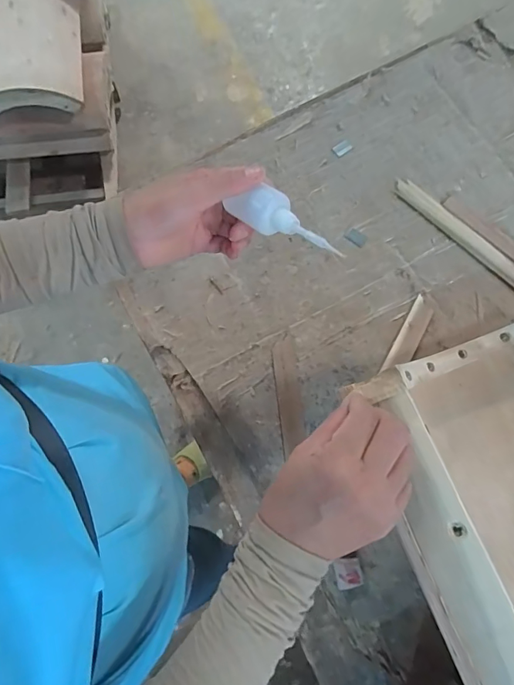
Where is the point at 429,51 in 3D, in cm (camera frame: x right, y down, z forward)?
(22.7, -38.2, 57.2)

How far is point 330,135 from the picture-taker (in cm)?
54.7

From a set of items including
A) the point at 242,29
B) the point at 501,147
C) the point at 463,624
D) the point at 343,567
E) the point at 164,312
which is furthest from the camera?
the point at 242,29

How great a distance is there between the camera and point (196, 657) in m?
0.27

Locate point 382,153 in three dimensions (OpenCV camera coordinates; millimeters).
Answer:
(156, -235, 541)

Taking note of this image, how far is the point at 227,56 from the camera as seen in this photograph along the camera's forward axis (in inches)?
63.24

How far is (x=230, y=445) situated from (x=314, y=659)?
213 mm

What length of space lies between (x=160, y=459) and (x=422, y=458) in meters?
0.20

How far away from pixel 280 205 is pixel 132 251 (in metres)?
0.12

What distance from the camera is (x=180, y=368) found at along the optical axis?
1.550 feet

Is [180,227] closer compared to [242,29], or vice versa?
[180,227]

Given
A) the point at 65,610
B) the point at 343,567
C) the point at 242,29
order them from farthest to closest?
1. the point at 242,29
2. the point at 343,567
3. the point at 65,610

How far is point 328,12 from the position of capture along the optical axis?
1.62m

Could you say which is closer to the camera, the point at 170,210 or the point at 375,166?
the point at 170,210

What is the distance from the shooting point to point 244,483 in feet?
1.46

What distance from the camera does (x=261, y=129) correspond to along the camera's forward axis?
0.55 meters

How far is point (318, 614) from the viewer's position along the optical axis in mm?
421

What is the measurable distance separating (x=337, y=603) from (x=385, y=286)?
330 mm

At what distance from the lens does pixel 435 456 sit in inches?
12.18

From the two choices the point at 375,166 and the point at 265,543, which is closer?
the point at 265,543

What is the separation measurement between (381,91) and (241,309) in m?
0.34

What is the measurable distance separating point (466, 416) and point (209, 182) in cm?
33.5

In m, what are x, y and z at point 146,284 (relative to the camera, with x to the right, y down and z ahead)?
(-0.125, -0.065, 0.493)
